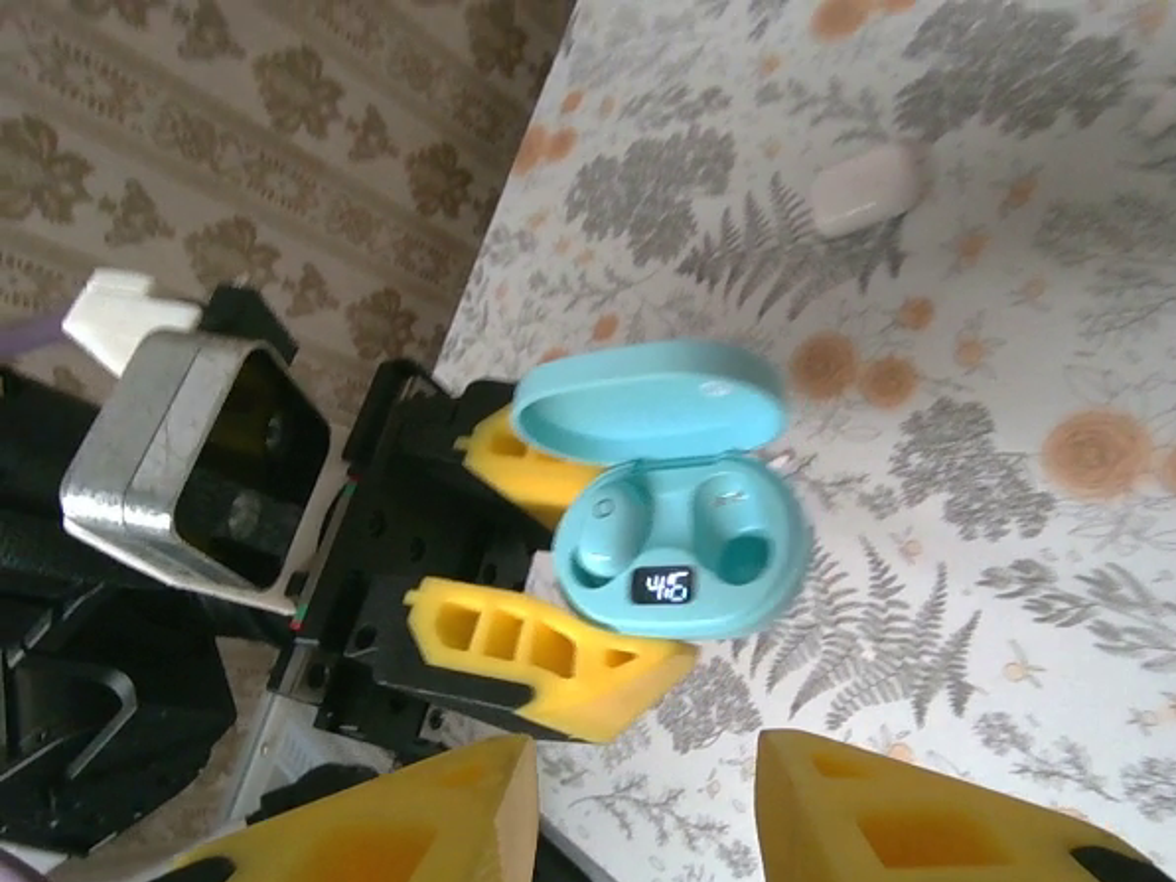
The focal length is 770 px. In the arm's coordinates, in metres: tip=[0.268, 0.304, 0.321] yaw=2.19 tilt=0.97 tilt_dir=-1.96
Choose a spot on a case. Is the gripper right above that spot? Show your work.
Case: pixel (685, 543)
Where the gripper would land: (1081, 739)
Error right in the picture ≈ -0.029 m
Error up in the picture ≈ 0.043 m
Picture right, in the arm's axes = (cos(yaw), sin(yaw)) = (cos(2.19), sin(2.19)) = (-0.580, 0.814)
Picture up, in the arm's axes = (-sin(yaw), cos(yaw)) = (-0.814, -0.580)
Move = error right · picture right + error up · picture up = -0.029 · (-0.580, 0.814) + 0.043 · (-0.814, -0.580) = (-0.018, -0.049) m
New position = tip + move = (0.268, 0.304) + (-0.018, -0.049) = (0.250, 0.255) m
Distance to move = √((-0.018)² + (-0.049)²) = 0.052 m
Lined up (within 0.02 m)? 0.052 ≥ 0.02, so no
